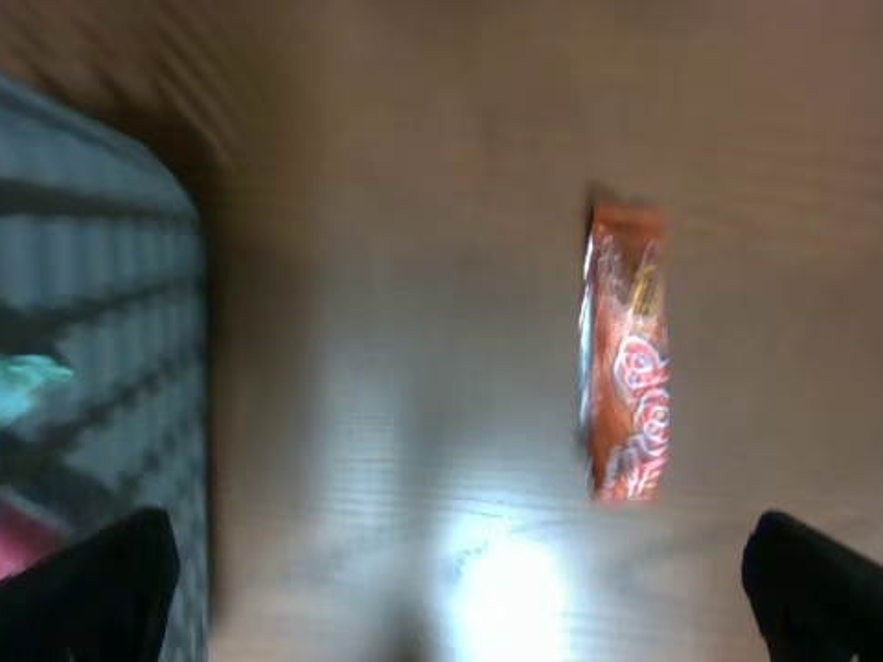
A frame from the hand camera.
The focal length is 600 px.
Which direction, left or right, aligns the end effector with the small orange packet? Answer: right
How far must the end effector move forward until its tips are level with the small orange packet, in centimeters? Roughly is fine. Answer: 27
